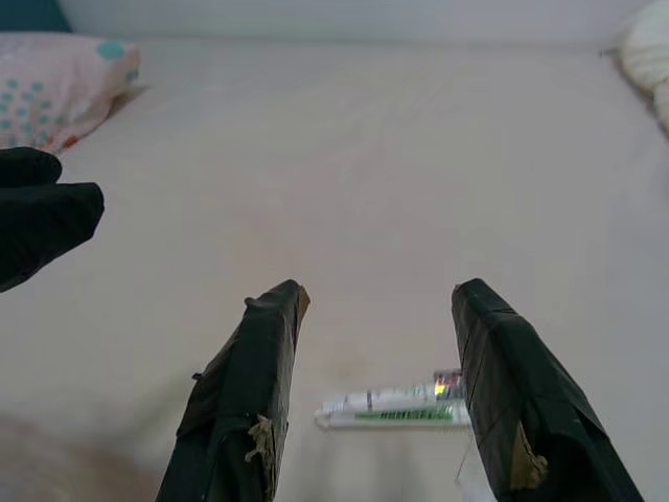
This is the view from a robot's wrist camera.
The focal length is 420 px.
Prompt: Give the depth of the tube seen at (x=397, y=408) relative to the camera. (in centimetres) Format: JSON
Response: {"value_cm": 31.1}

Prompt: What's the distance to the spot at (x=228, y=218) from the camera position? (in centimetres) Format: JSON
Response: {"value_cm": 51.4}

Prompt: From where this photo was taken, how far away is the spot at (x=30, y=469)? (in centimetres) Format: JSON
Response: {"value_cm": 34.0}

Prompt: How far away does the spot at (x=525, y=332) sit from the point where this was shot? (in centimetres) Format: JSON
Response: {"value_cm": 7.7}

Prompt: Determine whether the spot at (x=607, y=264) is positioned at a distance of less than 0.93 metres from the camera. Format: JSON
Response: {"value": true}

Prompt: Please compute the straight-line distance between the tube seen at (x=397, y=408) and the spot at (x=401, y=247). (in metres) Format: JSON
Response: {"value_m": 0.184}

